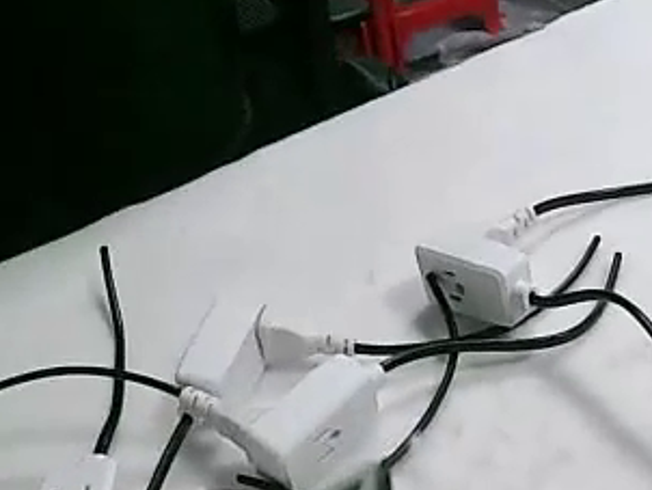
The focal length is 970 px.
Compare the depth of the spot at (299, 102) and the spot at (460, 7); which is closer to the camera?

spot at (299, 102)

what is distance of the spot at (303, 391) to the camera
Report lengths in mm. Just the number.

353

How much distance separates the camera from the spot at (335, 162) in mm? Just the number.

521

What margin of depth does the spot at (616, 3) have over the spot at (432, 288) in mm? Just the number.

192

Work out how far the spot at (76, 240) is from the camera's viewpoint. Report lengths in mm. Just the number.

520

Straight-line distance, the spot at (299, 102) to the spot at (460, 7) in mm? Just the number.

1477

The spot at (432, 288) is how far from the spot at (303, 391) in mm? Just the number.

78

